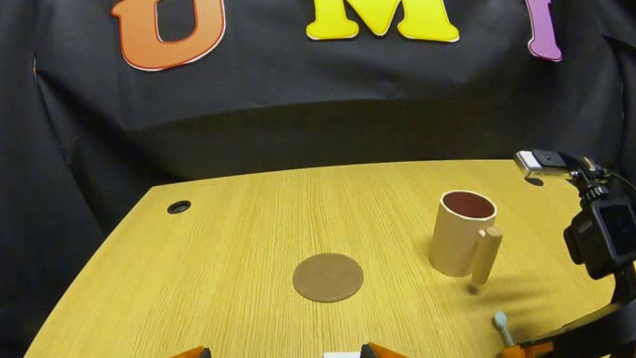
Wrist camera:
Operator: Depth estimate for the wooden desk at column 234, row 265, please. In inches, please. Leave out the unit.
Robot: 13.5
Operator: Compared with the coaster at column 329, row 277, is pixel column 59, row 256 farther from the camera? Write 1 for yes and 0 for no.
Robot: 1
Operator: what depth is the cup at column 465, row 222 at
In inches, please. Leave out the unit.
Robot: 10.8
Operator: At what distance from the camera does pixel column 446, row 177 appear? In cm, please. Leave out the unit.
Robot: 53.3
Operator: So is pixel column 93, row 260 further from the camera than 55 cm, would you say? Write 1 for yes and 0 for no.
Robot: 0
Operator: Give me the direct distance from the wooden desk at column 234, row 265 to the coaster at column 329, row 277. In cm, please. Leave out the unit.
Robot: 12.2
